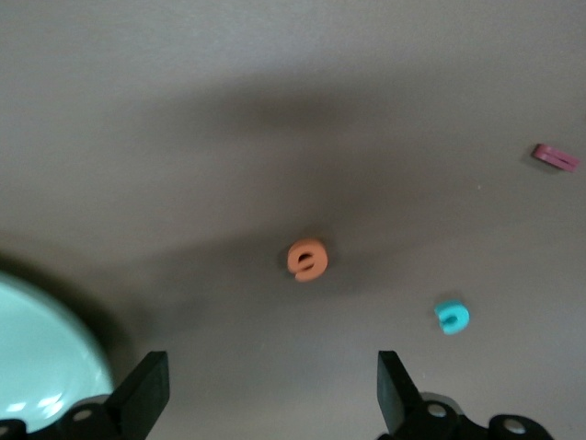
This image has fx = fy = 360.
Input: Distance, point x=15, y=211 to point x=106, y=364? Use mm.
Output: 109
Input: ok so the green plate at x=36, y=349 and point x=15, y=211, which one is further away from the camera in this shot
Output: green plate at x=36, y=349
Input: Point x=283, y=381 to the green plate at x=36, y=349, how far? Use mm.
Output: 174
Input: Is point x=106, y=364 nearer the camera than point x=329, y=47 is? True or false?
Output: false
Input: which is nearer, point x=447, y=316 or point x=43, y=307
Output: point x=43, y=307
Input: Looking at this photo, what's the depth of point x=54, y=266? Use mm.
Output: 221
Input: What distance is point x=283, y=381 from the camera at? Use mm.
Output: 274
